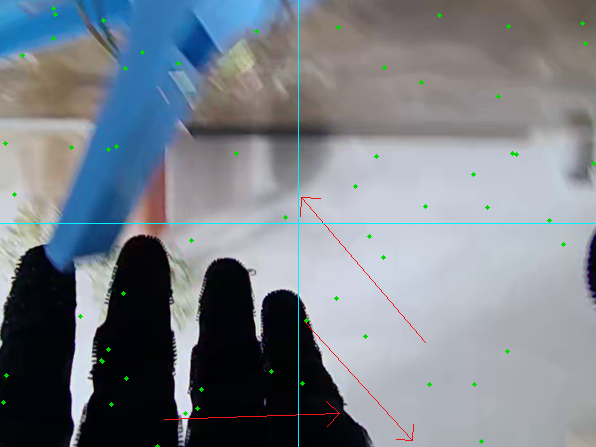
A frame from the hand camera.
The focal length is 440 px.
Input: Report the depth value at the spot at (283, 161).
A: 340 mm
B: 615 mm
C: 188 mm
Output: B
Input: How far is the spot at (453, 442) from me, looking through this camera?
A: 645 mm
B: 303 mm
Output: A
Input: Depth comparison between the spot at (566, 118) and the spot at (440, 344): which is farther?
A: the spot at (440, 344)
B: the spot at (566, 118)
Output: A
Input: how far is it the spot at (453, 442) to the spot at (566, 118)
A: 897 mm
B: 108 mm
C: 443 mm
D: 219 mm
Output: C
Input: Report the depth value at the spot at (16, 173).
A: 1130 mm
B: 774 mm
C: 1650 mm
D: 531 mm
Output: D
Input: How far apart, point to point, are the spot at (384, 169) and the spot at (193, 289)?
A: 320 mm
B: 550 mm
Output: A
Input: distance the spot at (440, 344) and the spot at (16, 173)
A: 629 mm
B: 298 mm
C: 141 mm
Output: A
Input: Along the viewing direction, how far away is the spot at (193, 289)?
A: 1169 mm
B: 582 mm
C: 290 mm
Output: B
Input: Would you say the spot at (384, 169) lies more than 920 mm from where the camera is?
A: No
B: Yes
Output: A
